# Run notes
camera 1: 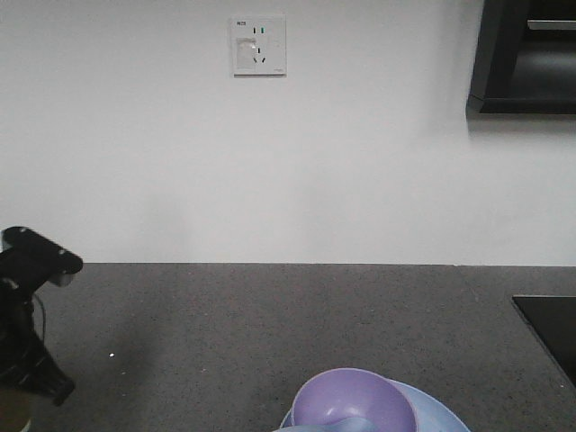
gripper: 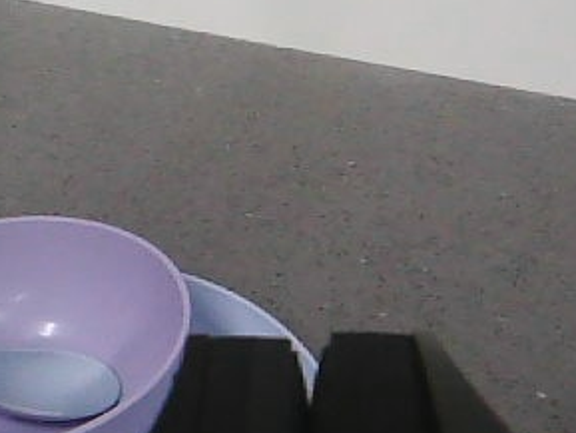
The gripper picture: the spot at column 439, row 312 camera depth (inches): 18.7
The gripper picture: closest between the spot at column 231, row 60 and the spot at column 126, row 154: spot at column 126, row 154
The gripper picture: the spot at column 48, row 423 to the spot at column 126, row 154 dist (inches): 8.8
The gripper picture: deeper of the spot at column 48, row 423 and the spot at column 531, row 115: spot at column 531, row 115
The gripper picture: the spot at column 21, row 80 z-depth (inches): 25.9
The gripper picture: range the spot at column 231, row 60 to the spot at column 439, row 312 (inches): 11.5
